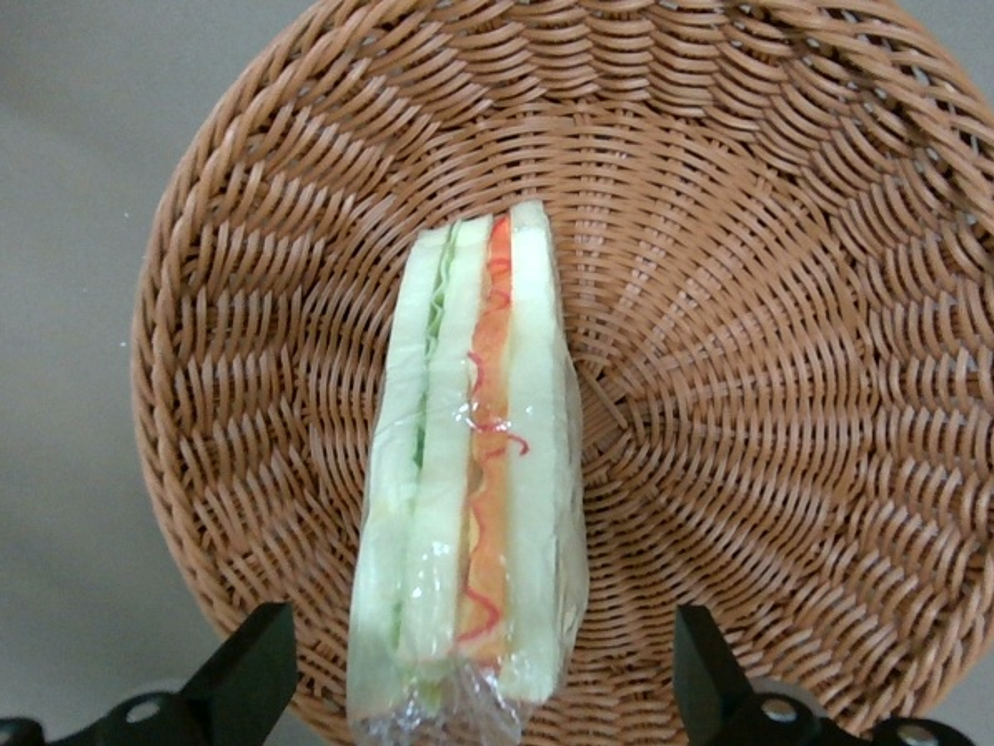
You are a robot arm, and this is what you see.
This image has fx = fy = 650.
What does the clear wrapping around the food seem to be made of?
Thin clear plastic

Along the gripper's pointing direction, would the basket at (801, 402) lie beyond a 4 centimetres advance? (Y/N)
Y

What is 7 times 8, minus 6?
50

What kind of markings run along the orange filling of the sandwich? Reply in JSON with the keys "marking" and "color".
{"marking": "squiggly lines", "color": "red"}

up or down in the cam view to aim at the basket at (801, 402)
up

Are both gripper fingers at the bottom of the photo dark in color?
Yes, both are dark

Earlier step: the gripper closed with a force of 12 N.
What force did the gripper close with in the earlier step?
12 N

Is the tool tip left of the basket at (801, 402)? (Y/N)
Y

